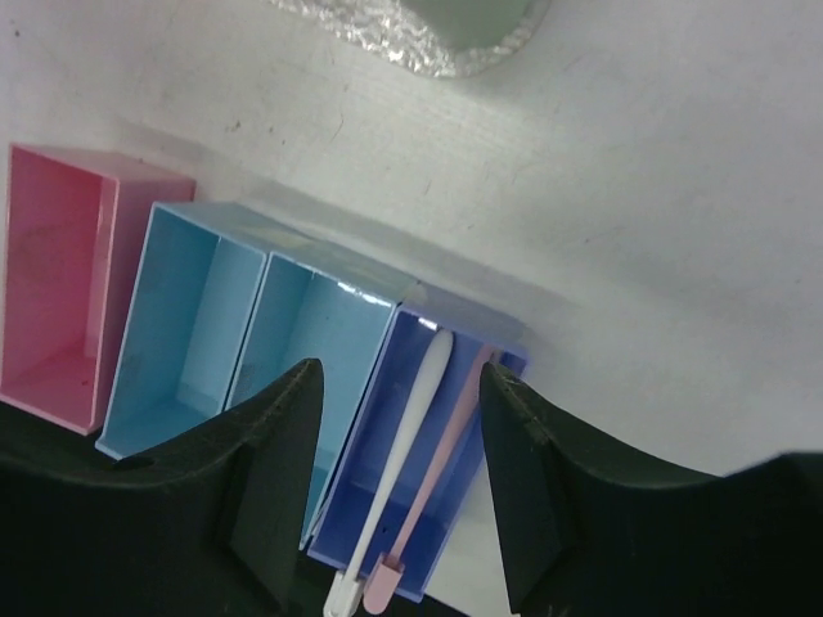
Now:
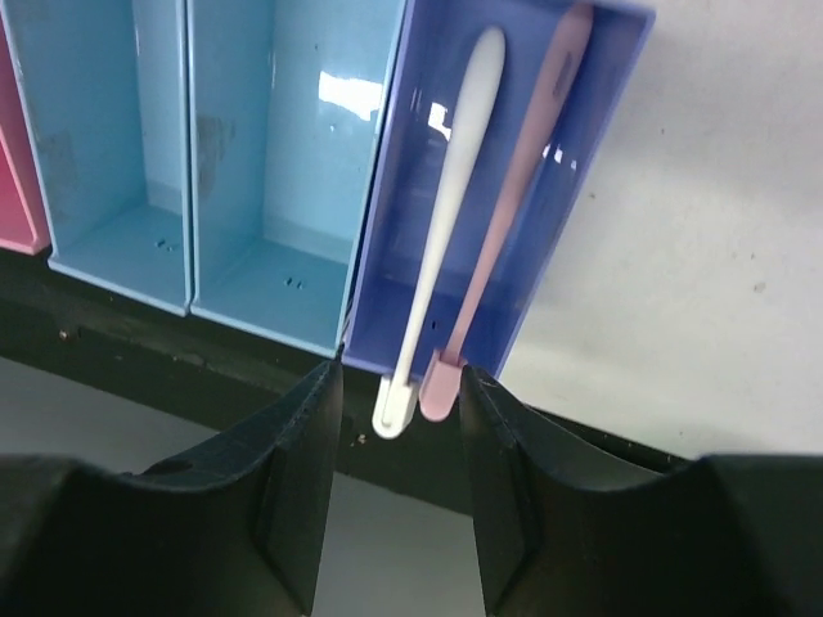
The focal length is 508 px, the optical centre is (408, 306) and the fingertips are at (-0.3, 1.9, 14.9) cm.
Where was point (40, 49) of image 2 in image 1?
[146, 306]
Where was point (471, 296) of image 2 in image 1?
[415, 508]
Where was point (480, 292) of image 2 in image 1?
[422, 506]
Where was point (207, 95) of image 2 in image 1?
[251, 353]
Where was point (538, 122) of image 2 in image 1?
[469, 396]
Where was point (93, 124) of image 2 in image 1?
[159, 347]
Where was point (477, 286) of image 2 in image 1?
[421, 500]
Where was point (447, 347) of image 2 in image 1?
[391, 551]
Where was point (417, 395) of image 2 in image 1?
[362, 590]
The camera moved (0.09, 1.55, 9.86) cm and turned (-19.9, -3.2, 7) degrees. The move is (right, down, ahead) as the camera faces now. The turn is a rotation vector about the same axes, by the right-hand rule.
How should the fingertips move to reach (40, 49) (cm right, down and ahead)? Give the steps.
In image 1: (146, 306)
Lens distortion: small
Corrected for the turn = (146, 306) rotated by (19.9, 3.2, -7) degrees = (160, 157)
Parallax in x = 160 − 40 = 120 px
Pixels from centre = 160 − 408 = -248 px
Depth = (focal length × move right − pixels from centre × move ahead) / parallax = (508 × 0.09 − (-248) × 9.86) / 120 = (45.72 − (-2445.28)) / 120 = 2491 / 120 = 20.8 cm
Right of the camera ≈ -15.3 cm
Down from the camera ≈ -10.7 cm
From the fingertips = (right, down, depth) − fingertips = (-15.3, -10.7, 20.8) − (-0.3, 1.9, 14.9) = (-15.0, -12.6, 5.9) cm
Between the fingers? no
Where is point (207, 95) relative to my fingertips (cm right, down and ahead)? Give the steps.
In image 1: (251, 353)
Lens distortion: small
Corrected for the turn = (251, 353) rotated by (19.9, 3.2, -7) degrees = (275, 192)
Parallax in y = 192 − 95 = 97 px
Pixels from centre = 192 − 306 = -114 px
Depth = (focal length × move down − pixels from centre × move ahead) / parallax = (508 × 1.55 − (-114) × 9.86) / 97 = (787.4 − (-1124.04)) / 97 = 1911.44 / 97 = 19.7 cm
Right of the camera ≈ -7.9 cm
Down from the camera ≈ -8.3 cm
From the fingertips = (right, down, depth) − fingertips = (-7.9, -8.3, 19.7) − (-0.3, 1.9, 14.9) = (-7.6, -10.2, 4.8) cm
Between the fingers? no
